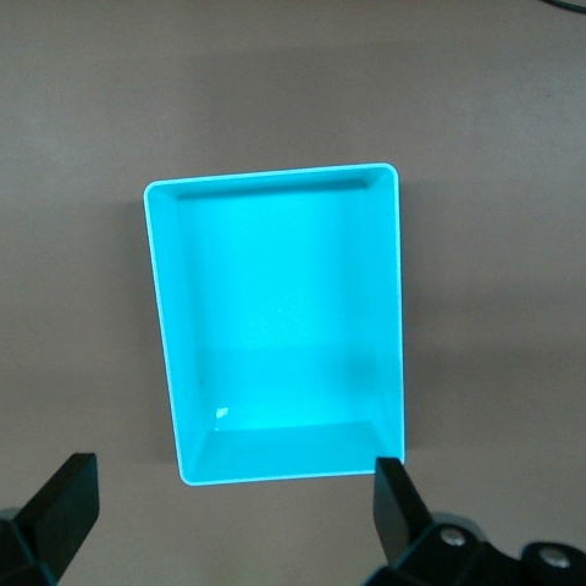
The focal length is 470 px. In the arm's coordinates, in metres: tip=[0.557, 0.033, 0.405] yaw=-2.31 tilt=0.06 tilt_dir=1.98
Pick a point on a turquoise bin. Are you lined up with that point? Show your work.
Turquoise bin: at (277, 269)
Spot straight below the gripper: (267, 288)
Offset right in the picture: about 0.012 m
Offset up in the picture: about 0.023 m
Picture right, in the arm's axes = (cos(yaw), sin(yaw)) = (cos(-2.31), sin(-2.31)) = (-0.674, -0.739)
Picture up, in the arm's axes = (-sin(yaw), cos(yaw)) = (0.739, -0.674)
Move = offset right * picture right + offset up * picture up = 0.012 * (-0.674, -0.739) + 0.023 * (0.739, -0.674) = (0.009, -0.024) m
Goal = tip + move = (0.557, 0.033) + (0.009, -0.024) = (0.566, 0.009) m
Length of the move = sqrt(0.009^2 + (-0.024)^2) = 0.026 m
Lined up (within 0.02 m)? 0.026 >= 0.02, so no
